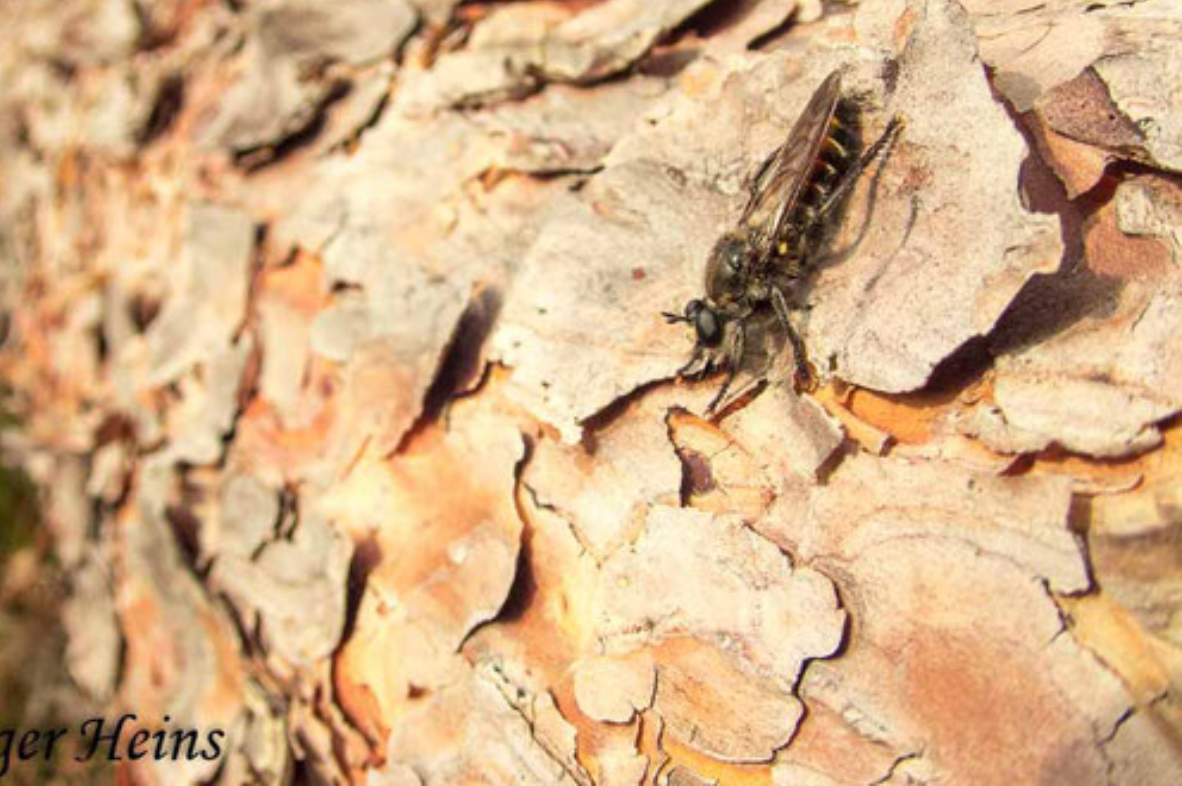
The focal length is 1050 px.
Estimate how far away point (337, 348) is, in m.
0.085
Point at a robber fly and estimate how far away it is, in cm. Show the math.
Pixel: (778, 234)
Opposite edges: (711, 408), (849, 98)
Span in the image = sqrt((849 - 711)**2 + (408 - 98)**2) = 339 px
Actual span ~ 2.1 cm
Depth = focal length * actual span / span in the image = 1050 * 2.1 / 339 = 6.5 cm
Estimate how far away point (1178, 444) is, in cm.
5.2
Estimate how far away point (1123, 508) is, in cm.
5.2
